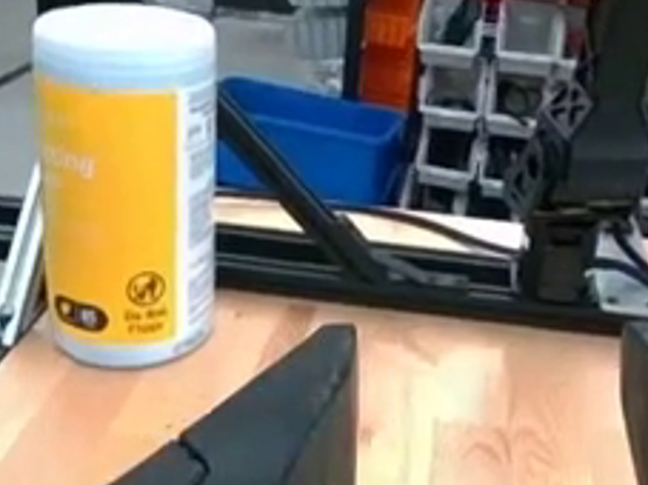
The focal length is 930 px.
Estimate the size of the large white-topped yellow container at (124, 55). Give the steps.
True size ≈ 22.3 cm
Edges: (125, 7), (125, 366)
Size in pixels = 366 - 7 = 359 px
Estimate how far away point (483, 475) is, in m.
0.526
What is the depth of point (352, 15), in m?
2.679
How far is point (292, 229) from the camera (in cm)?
75.7
